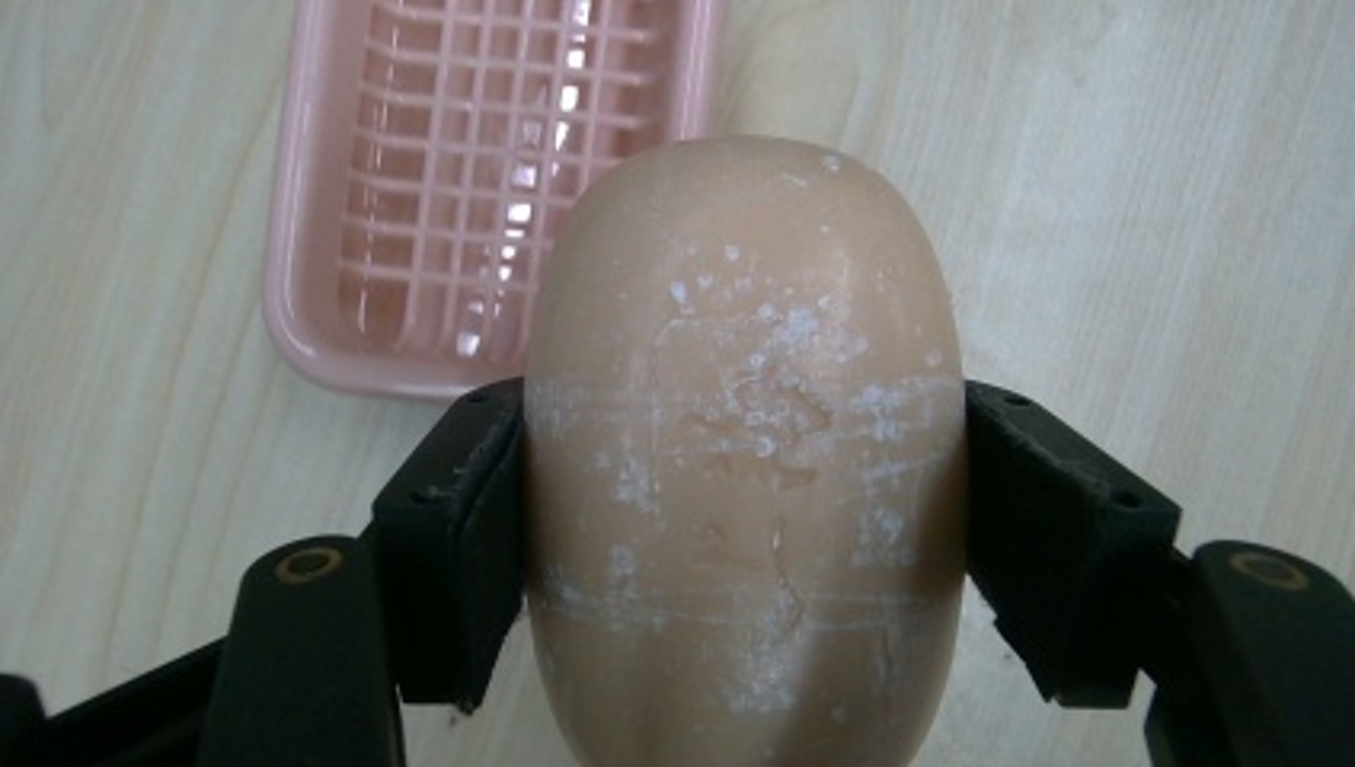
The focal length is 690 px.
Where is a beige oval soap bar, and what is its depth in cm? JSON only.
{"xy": [746, 388], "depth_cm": 7.4}
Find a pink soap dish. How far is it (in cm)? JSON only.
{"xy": [468, 103], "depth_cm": 16.0}
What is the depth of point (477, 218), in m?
0.158
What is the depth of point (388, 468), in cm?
16.9
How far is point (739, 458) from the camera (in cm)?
7.4
